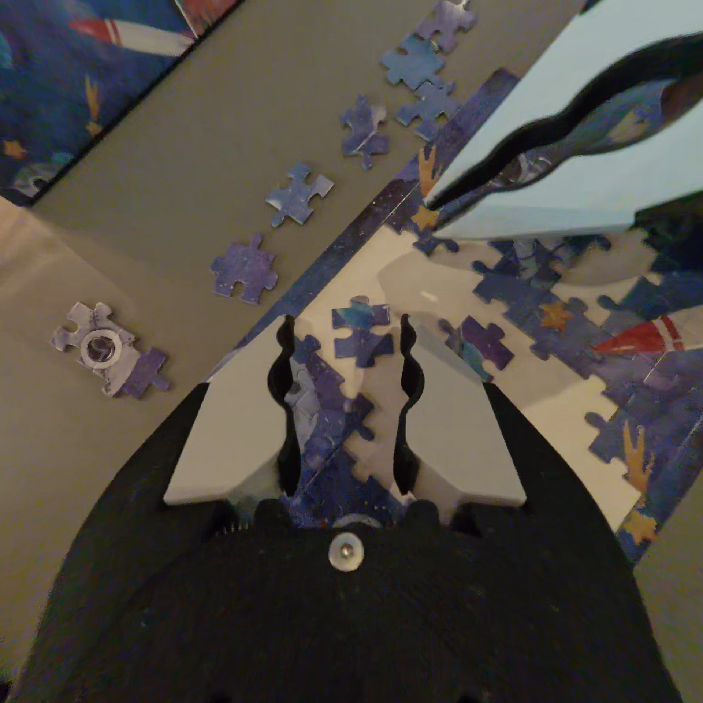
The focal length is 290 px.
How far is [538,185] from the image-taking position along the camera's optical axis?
3.83 inches

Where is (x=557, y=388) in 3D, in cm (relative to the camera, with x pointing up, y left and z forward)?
(-1.9, -10.7, 15.3)

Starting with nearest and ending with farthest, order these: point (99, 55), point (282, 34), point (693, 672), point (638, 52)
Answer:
point (638, 52) < point (693, 672) < point (99, 55) < point (282, 34)

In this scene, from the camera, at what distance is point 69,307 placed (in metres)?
0.165

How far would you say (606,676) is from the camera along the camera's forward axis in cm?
3.8

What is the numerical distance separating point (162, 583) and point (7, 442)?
186mm

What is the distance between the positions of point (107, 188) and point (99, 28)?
0.256 ft

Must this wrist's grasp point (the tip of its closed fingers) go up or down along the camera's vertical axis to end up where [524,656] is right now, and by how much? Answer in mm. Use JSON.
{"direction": "down", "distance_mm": 56}

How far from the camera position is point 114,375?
6.22 inches

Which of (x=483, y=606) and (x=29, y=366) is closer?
(x=483, y=606)

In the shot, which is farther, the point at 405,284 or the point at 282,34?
the point at 282,34

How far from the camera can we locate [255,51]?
189 millimetres

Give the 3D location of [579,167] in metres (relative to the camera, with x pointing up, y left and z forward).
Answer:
(0.057, -0.071, 0.091)

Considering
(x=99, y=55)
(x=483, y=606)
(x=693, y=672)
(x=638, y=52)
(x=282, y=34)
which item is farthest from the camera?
(x=282, y=34)

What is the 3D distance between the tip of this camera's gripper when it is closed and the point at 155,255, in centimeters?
12.1

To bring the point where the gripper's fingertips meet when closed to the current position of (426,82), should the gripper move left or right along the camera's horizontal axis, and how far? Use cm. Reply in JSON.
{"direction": "right", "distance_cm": 4.6}

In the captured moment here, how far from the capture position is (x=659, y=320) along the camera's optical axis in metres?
0.157

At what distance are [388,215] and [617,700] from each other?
181 mm

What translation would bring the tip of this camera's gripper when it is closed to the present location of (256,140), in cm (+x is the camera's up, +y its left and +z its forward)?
(11.4, 5.8, 2.7)

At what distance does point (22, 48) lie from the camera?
144 mm

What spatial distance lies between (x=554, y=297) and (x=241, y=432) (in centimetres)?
17.0

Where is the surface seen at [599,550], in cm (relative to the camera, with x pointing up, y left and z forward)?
(-3.7, -4.6, 5.4)

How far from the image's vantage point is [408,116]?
0.586ft

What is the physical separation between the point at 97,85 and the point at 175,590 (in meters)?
0.254

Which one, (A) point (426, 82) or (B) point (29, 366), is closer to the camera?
(B) point (29, 366)

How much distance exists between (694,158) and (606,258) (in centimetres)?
9.8

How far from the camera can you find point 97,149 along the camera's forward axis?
7.10 inches
